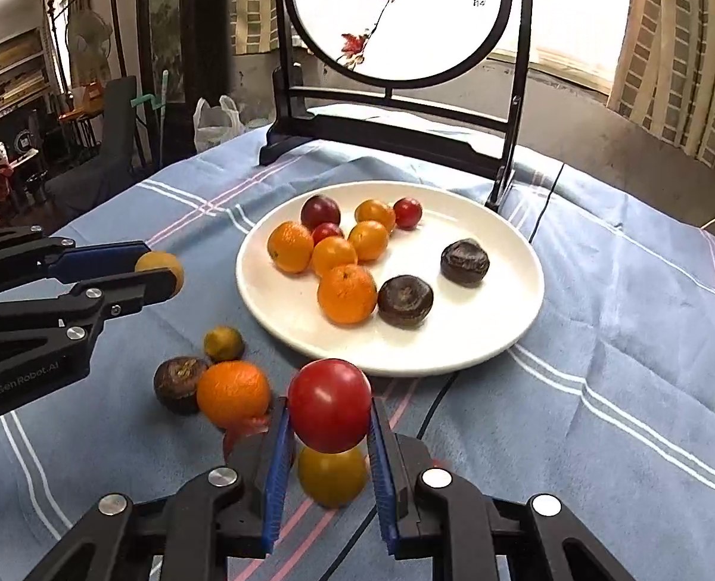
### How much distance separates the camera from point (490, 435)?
20.9 cm

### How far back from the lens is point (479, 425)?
21.4 cm

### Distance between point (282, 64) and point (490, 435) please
54.9 cm

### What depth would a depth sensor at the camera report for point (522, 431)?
21.0 cm

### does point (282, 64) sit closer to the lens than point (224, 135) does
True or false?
True

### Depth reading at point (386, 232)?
31.9 cm

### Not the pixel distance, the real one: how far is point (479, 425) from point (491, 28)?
41.9 cm

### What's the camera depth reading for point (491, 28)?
33.0 cm

